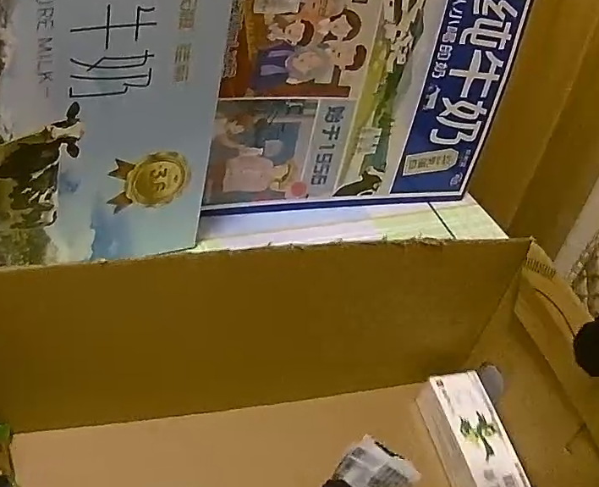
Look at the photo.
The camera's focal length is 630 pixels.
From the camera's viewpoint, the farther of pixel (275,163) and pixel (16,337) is pixel (275,163).
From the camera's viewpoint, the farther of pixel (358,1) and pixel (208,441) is pixel (358,1).
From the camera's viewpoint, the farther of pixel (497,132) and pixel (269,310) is pixel (497,132).
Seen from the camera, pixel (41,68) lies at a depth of 0.32 m.
